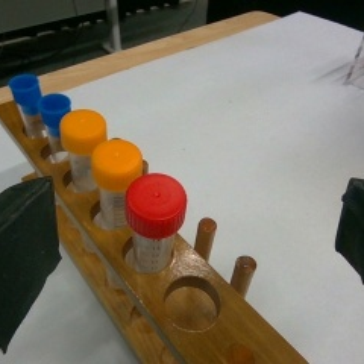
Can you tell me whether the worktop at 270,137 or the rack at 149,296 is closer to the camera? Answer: The rack.
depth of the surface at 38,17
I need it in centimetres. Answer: Approx. 156.5 centimetres.
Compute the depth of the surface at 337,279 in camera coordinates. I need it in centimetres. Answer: Approx. 23.8 centimetres.
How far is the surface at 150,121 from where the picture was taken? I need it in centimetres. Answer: Approx. 36.9 centimetres.
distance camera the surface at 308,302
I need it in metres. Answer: Approx. 0.225 metres.
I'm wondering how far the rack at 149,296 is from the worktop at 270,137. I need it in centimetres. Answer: Approx. 26.6 centimetres.
